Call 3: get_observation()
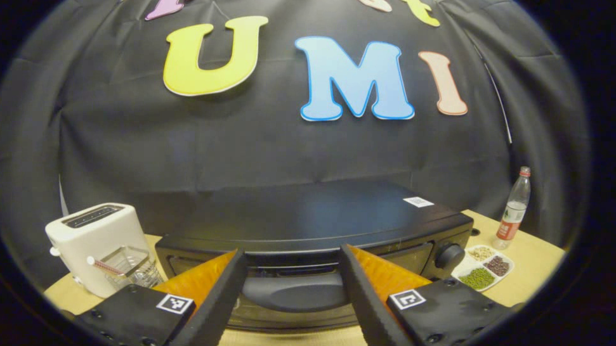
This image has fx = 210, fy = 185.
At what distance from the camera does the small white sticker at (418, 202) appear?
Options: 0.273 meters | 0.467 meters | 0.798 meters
0.273 meters

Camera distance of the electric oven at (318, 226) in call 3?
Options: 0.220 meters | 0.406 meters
0.220 meters

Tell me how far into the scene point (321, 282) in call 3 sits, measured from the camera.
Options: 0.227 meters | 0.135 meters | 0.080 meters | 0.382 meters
0.135 meters

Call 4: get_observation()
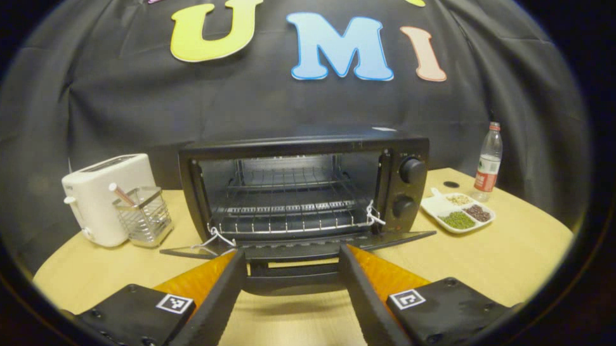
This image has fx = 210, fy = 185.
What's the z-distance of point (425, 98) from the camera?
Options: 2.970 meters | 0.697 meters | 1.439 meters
0.697 meters

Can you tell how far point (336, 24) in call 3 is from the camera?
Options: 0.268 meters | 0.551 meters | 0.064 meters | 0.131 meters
0.551 meters

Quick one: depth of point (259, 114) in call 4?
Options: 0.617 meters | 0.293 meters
0.617 meters

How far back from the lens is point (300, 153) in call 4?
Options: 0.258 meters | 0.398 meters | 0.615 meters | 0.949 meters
0.258 meters

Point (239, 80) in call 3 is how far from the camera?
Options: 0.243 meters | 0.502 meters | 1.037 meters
0.502 meters

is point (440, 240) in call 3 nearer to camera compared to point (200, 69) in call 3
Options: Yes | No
Yes

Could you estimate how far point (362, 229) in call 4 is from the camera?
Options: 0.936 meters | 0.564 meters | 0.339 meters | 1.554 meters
0.339 meters

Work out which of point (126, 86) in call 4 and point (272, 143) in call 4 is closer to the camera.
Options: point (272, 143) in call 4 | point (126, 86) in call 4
point (272, 143) in call 4

